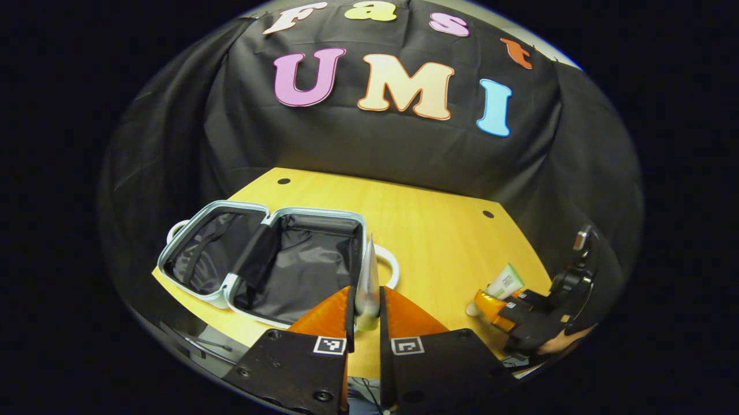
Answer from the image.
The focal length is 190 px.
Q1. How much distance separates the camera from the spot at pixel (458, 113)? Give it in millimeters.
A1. 528 millimeters

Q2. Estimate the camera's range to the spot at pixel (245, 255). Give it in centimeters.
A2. 27.3 centimeters

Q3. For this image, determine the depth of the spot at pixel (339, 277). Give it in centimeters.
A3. 33.8 centimeters

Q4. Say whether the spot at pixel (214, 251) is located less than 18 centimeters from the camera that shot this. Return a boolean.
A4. False

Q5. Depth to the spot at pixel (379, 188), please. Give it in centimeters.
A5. 71.2 centimeters

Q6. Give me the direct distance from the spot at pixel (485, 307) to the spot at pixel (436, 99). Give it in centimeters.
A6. 69.2 centimeters

